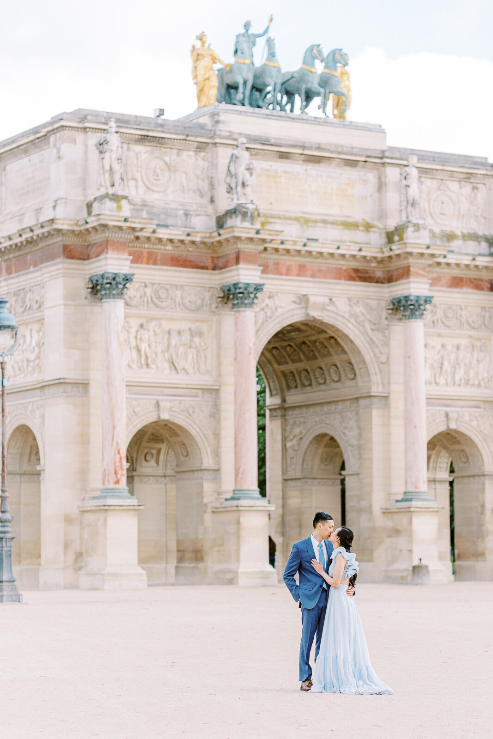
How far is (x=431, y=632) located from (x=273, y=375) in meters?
29.1

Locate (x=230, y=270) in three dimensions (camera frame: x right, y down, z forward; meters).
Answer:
(-0.49, -2.98, 46.50)

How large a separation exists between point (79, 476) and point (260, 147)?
11863 millimetres

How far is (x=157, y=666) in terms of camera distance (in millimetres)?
19828

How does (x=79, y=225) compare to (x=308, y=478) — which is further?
(x=308, y=478)

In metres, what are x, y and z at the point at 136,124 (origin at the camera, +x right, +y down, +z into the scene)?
(-3.32, -7.38, 46.25)

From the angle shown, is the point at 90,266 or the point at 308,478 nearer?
the point at 90,266

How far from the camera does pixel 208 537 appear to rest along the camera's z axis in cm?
4647

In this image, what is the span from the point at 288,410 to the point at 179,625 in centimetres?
2692

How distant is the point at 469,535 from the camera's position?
2079 inches

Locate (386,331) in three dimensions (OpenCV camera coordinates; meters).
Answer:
(4.54, -1.24, 49.88)

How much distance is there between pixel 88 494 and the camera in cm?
4422

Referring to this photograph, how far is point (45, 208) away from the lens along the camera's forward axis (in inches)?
1793

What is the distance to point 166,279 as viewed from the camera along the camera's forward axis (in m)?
46.4

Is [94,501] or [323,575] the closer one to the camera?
[323,575]

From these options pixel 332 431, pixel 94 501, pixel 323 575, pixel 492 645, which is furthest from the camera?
pixel 332 431

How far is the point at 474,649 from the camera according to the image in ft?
72.0

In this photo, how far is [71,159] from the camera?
45.1 m

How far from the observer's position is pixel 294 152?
48.8 meters

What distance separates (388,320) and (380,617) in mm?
22049

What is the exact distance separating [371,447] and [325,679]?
3279 cm

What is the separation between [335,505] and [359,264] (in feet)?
30.6

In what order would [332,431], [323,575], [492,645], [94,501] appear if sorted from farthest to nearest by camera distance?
[332,431] > [94,501] > [492,645] > [323,575]
